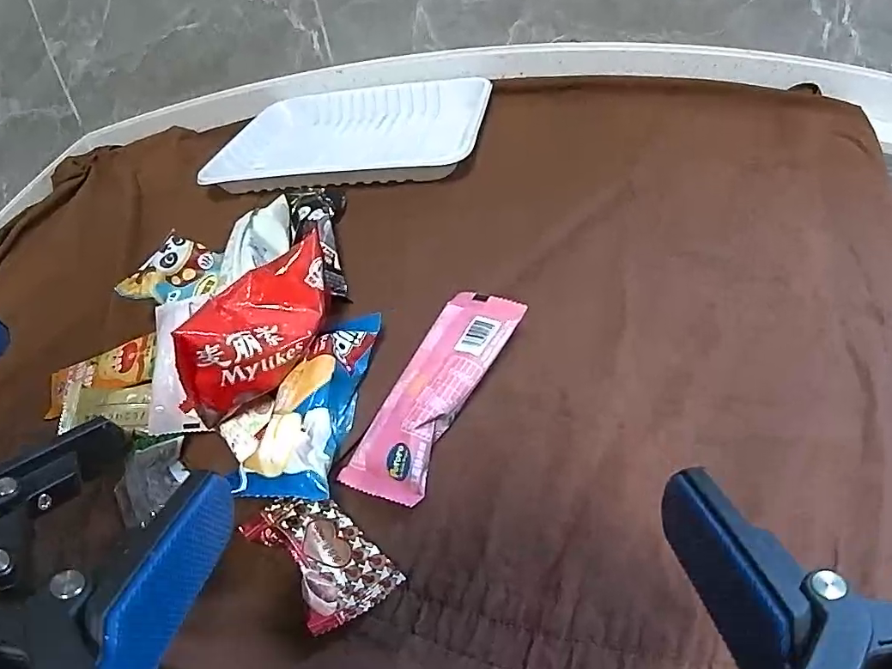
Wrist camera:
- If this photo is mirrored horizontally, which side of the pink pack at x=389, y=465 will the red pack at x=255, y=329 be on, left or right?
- Right.
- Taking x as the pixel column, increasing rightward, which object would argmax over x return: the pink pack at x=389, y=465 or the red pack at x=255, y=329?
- The pink pack.
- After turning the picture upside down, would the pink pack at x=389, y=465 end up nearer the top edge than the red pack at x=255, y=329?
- Yes.
